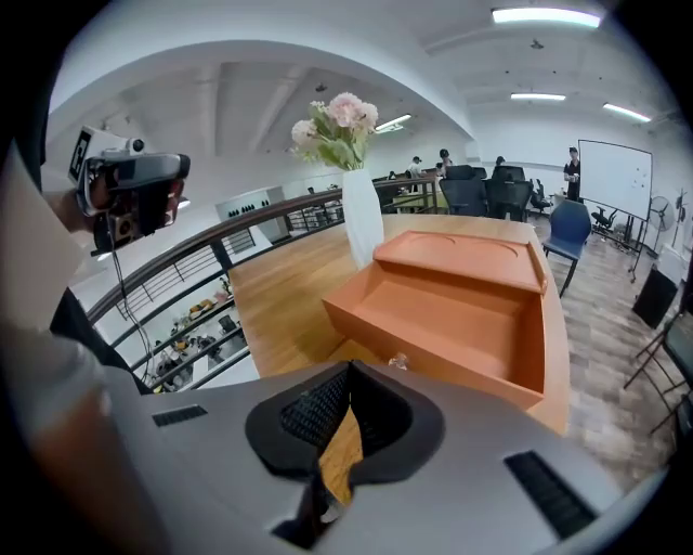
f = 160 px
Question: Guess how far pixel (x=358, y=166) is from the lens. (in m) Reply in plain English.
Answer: Approximately 0.26 m.

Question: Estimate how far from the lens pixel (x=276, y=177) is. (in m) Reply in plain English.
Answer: That's 4.99 m.

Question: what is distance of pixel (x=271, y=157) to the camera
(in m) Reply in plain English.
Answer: Pixel (x=271, y=157) sits about 4.57 m away.

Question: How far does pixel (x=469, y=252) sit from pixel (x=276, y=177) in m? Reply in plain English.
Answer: I get 6.59 m.

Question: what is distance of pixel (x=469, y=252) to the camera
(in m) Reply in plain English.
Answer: It's roughly 0.23 m from the lens.

